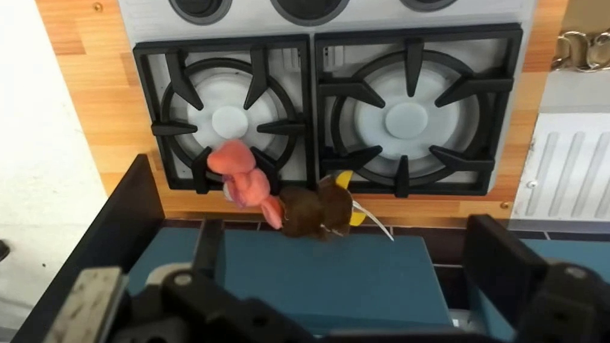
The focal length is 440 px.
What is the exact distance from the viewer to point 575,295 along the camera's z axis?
107 millimetres

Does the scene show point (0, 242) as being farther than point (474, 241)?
Yes

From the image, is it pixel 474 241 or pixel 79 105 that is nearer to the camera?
pixel 474 241

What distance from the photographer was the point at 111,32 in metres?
0.355

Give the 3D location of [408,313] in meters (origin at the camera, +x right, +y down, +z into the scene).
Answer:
(0.072, 0.100, 0.313)

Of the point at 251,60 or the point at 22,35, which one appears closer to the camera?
the point at 251,60

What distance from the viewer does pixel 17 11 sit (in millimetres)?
940

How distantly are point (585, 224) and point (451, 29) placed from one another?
224 mm

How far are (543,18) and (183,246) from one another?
323 mm

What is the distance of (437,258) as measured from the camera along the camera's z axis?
39.2 cm

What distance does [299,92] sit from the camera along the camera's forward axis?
342 millimetres

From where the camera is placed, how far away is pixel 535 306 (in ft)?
0.320

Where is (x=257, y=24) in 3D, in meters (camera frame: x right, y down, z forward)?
(-0.035, -0.106, 0.322)

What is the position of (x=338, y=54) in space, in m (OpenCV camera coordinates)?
(0.024, -0.084, 0.325)

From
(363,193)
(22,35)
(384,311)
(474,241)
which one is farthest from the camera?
(22,35)

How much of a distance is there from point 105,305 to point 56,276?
25.0 centimetres

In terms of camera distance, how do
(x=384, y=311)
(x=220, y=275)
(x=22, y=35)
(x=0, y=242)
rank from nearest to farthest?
(x=220, y=275) → (x=384, y=311) → (x=22, y=35) → (x=0, y=242)

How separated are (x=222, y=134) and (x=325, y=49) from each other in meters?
0.111

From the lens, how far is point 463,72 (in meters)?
0.319

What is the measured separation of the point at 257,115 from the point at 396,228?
0.170 meters

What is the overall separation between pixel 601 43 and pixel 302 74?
0.272 metres

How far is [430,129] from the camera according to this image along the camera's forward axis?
34.6 centimetres

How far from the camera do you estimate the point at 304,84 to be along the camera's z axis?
0.334 metres
